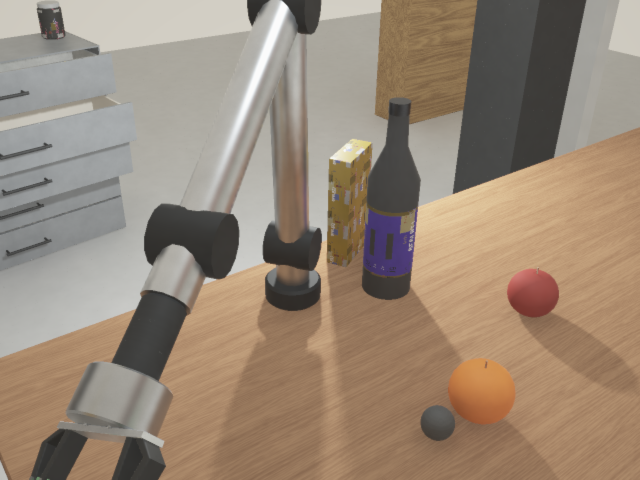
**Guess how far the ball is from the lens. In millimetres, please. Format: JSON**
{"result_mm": 753}

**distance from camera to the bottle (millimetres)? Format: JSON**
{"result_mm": 942}

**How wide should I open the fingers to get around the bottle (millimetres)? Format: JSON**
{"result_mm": 74}

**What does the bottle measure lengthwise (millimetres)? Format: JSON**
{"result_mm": 306}

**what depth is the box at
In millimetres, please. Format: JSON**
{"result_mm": 1036}

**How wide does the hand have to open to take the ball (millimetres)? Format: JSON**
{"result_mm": 38}

